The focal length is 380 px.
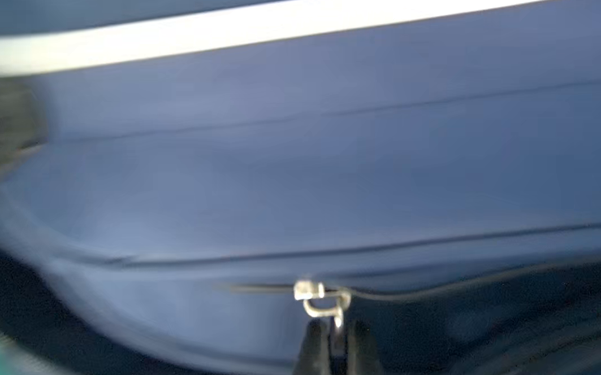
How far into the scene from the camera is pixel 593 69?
79 mm

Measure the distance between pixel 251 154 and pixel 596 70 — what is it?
79mm

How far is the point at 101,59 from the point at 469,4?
0.277 ft

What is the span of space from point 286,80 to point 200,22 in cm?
2.3

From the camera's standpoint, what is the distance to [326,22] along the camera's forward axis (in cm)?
8.2

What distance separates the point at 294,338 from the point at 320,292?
0.053 feet

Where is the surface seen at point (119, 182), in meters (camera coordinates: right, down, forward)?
(-0.041, -0.002, 0.090)

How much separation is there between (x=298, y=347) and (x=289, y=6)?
0.08 m

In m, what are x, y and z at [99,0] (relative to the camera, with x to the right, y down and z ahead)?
(-0.046, -0.041, 0.086)

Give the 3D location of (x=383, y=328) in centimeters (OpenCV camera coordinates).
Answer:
(2.3, 3.6, 10.8)

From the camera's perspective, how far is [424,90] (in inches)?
3.26

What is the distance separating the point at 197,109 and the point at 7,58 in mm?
42

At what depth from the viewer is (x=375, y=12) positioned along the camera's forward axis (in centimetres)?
8.1

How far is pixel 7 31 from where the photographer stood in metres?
0.09

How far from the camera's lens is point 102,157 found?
0.09 meters

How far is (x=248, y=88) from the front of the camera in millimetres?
84

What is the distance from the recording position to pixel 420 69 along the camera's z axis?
8.2 centimetres

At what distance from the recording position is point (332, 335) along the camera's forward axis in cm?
9.6
